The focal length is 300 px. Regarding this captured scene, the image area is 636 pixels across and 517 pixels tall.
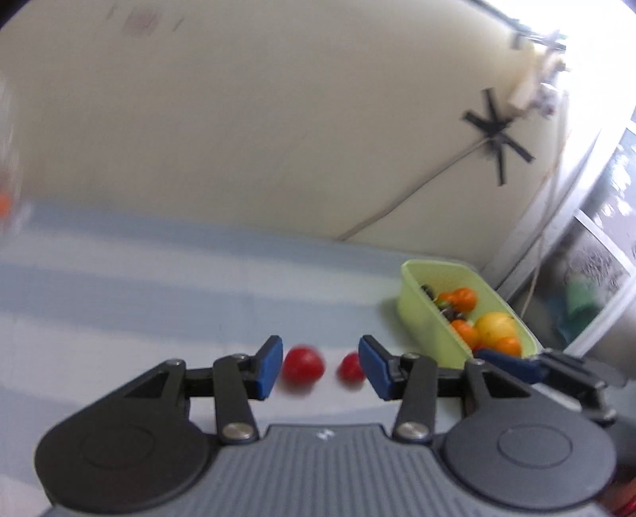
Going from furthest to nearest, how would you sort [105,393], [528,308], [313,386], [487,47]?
1. [528,308]
2. [487,47]
3. [313,386]
4. [105,393]

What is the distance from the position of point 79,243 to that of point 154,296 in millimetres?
106

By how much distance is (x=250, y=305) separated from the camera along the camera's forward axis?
0.254 meters

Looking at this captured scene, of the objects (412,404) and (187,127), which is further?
(187,127)

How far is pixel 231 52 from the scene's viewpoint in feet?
0.694

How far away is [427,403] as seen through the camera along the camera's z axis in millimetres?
69

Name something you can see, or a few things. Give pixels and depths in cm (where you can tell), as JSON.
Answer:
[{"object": "window", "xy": [596, 270]}, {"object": "yellow fruit", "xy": [495, 324], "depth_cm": 30.1}, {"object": "light green basket", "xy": [421, 313], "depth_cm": 28.7}]

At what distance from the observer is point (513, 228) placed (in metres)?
0.577

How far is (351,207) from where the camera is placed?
0.396 metres

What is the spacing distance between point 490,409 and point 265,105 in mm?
307

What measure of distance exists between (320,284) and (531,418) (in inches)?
10.85

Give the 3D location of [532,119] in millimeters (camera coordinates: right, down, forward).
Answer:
(364, -273, 376)

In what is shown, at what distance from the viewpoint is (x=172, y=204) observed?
0.980ft

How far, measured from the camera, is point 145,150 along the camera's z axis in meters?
0.245

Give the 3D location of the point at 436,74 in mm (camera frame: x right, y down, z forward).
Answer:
(137, -247, 288)

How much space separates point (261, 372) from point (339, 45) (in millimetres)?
306

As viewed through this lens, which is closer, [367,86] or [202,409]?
[202,409]

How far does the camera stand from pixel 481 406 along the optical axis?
6.2 cm
